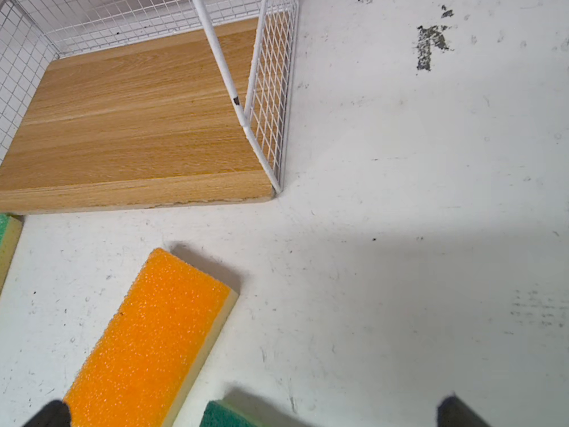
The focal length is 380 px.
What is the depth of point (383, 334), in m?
0.23
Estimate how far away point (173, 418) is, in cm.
23.7
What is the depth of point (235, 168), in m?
0.30
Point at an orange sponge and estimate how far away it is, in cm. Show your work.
Position in the image: (124, 398)
Edge pixels: (100, 339), (189, 389)
Apparent size = √((189 − 100)² + (389 − 339)²) = 102 px
True size ≈ 7.0 cm
Depth = focal length × true size / apparent size = 380 × 7.0 / 102 = 26.1 cm
